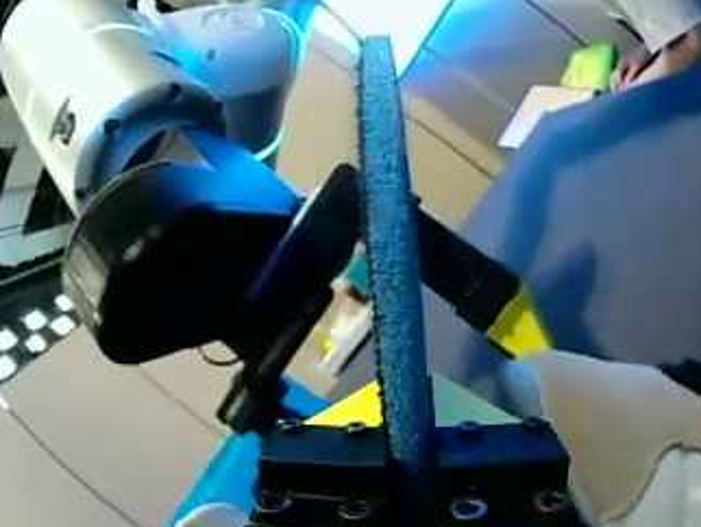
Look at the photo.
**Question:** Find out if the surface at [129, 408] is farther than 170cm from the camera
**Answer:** yes

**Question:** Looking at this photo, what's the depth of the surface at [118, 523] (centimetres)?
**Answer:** 172cm

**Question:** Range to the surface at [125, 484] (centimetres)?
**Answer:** 189cm

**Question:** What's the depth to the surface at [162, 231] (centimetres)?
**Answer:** 12cm

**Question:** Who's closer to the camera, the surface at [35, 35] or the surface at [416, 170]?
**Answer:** the surface at [35, 35]

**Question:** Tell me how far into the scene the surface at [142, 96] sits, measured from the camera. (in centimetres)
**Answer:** 18cm

